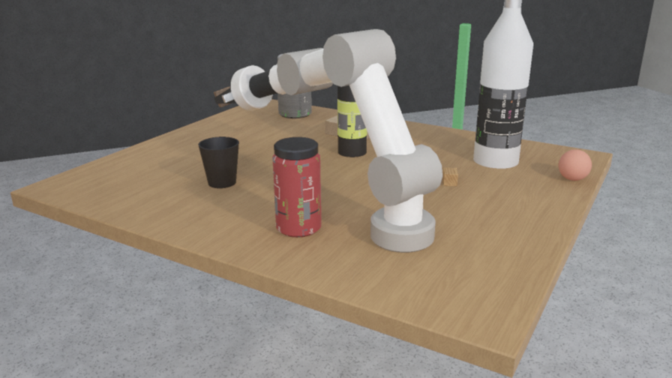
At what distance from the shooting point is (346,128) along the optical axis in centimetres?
120.6

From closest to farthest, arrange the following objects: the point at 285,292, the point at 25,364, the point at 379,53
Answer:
the point at 285,292, the point at 379,53, the point at 25,364

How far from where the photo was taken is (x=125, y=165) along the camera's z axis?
1194 mm

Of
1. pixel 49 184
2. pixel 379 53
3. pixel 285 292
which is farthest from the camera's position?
pixel 49 184

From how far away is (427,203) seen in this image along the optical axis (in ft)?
3.357

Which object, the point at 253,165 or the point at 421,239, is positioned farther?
the point at 253,165

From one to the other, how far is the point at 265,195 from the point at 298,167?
0.693 ft

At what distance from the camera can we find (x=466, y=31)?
2771 millimetres

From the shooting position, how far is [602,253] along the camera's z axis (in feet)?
7.614

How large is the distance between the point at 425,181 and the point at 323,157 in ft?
1.356

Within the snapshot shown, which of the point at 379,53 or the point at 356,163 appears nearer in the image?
the point at 379,53

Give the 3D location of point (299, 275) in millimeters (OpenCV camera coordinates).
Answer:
(-49, 117, 815)

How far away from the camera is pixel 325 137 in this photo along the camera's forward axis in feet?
4.408

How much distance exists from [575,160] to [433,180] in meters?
0.366

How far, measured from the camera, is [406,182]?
2.702 feet

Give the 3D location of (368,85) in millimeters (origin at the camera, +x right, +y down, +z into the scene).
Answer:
(46, -146, 852)

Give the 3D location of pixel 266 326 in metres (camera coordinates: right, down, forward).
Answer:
(-0.219, 0.434, 1.907)

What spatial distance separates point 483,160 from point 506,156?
45mm

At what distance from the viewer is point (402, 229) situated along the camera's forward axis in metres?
0.862

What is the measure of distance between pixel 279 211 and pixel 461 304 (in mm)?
305

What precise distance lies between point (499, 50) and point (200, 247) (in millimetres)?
627

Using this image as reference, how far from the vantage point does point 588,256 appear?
2.295 meters
